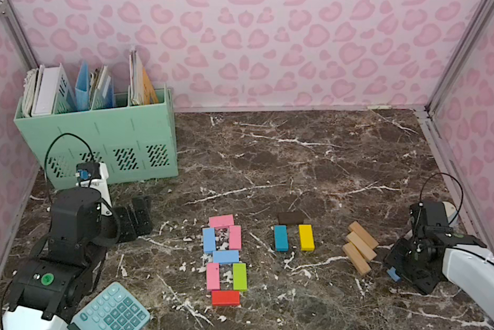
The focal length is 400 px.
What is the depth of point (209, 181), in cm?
107.1
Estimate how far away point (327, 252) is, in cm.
93.9
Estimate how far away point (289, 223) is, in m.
0.984
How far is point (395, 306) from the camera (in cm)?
85.6
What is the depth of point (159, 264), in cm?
92.2
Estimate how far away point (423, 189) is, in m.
1.061
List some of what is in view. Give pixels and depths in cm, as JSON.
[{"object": "teal calculator", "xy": [109, 322], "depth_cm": 82.0}, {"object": "red block", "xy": [222, 297], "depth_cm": 86.7}, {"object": "dark brown block", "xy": [285, 217], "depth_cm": 99.3}, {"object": "green block", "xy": [239, 271], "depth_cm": 90.3}, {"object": "mint green file organizer", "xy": [136, 141], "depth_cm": 95.4}]
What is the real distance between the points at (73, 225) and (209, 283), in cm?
44.5
